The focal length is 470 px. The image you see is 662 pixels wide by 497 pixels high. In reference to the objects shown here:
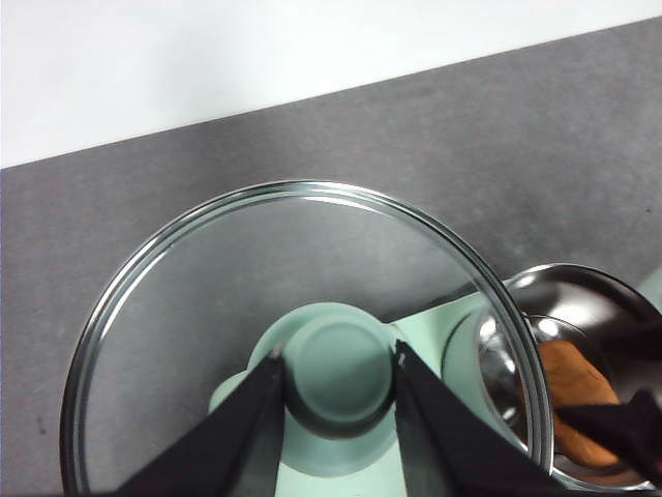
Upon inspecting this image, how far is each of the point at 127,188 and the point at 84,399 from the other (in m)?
0.41

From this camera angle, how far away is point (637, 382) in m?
0.36

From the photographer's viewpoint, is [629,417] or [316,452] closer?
[316,452]

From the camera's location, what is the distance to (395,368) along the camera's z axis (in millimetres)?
114

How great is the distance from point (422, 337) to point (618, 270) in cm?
26.8

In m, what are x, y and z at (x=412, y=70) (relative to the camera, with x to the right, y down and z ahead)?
(0.098, -0.238, 0.629)

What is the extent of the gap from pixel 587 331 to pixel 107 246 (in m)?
0.46

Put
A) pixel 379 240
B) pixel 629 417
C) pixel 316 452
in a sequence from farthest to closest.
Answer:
pixel 379 240 → pixel 629 417 → pixel 316 452

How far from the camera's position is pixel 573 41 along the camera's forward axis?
687 millimetres

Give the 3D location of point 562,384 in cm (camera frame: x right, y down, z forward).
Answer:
(16.0, 9.7, 33.8)

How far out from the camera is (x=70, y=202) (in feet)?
1.65

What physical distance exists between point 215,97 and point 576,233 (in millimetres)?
442

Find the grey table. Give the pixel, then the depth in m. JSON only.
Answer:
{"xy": [311, 155], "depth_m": 0.556}

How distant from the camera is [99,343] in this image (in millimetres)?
153

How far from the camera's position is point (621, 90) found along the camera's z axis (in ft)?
2.14

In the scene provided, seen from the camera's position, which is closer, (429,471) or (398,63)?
(429,471)

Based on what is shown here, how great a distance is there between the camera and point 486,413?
0.32 meters

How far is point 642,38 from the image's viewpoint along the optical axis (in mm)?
706
